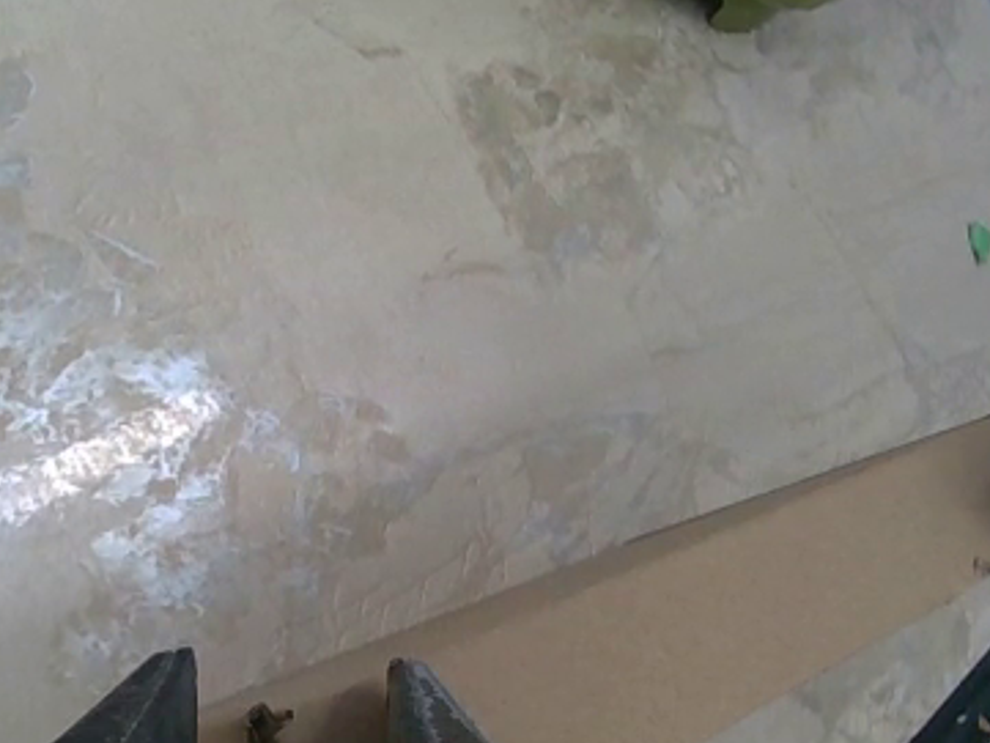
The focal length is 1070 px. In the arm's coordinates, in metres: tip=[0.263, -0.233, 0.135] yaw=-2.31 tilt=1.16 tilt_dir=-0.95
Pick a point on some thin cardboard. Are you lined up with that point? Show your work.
Thin cardboard: at (612, 662)
Spot straight below the gripper: (283, 682)
Gap right in the picture ~ 0.055 m
Gap up in the picture ~ 0.005 m
Picture right, in the arm's axes = (cos(yaw), sin(yaw)) = (cos(-2.31), sin(-2.31)) = (-0.674, -0.739)
Picture up, in the arm's axes = (-sin(yaw), cos(yaw)) = (0.739, -0.674)
Move = gap right * picture right + gap up * picture up = 0.055 * (-0.674, -0.739) + 0.005 * (0.739, -0.674) = (-0.033, -0.044) m
Target = tip + move = (0.263, -0.233) + (-0.033, -0.044) = (0.230, -0.277) m
Length of the move = sqrt((-0.033)**2 + (-0.044)**2) = 0.055 m
Lined up (within 0.02 m)? 0.055 >= 0.02, so no
